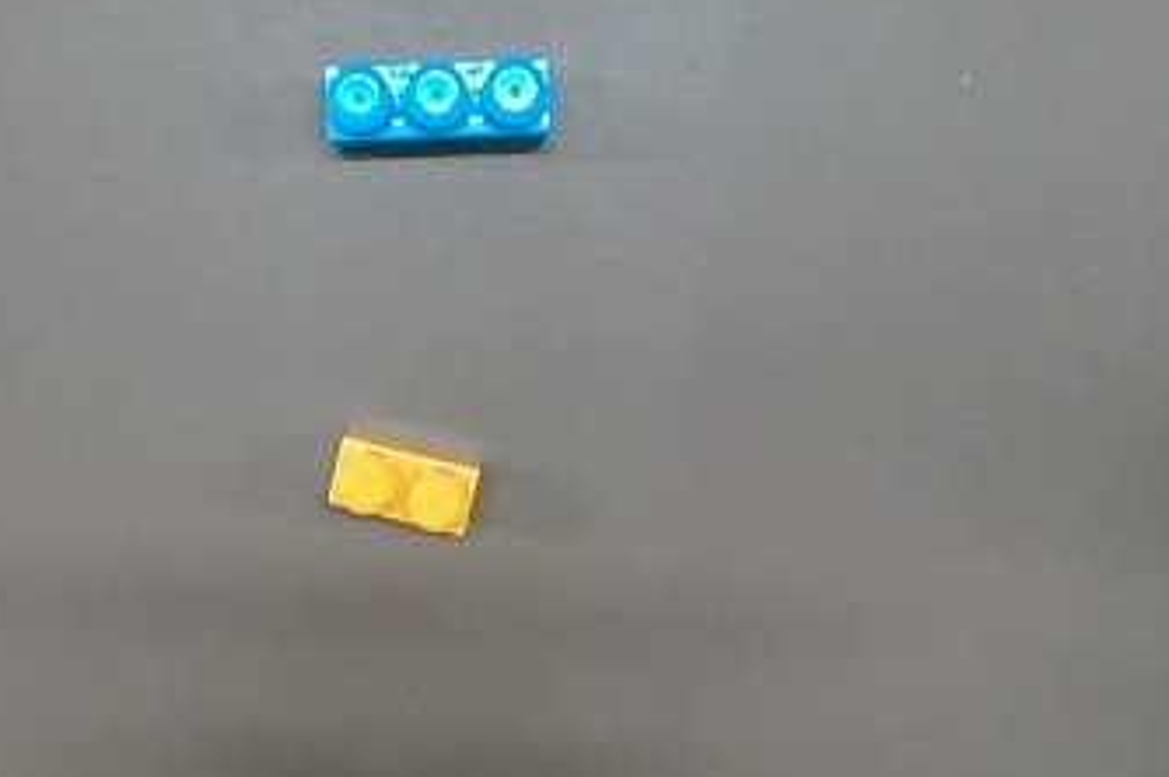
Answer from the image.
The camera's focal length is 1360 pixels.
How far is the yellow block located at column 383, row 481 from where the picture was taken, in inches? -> 23.5 in
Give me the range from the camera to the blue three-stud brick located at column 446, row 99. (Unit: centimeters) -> 55.8 cm
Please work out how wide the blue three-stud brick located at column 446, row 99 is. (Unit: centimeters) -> 3.5 cm
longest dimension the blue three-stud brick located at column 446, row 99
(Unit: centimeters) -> 9.2 cm
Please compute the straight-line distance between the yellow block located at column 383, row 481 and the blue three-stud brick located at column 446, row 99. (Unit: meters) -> 0.163 m
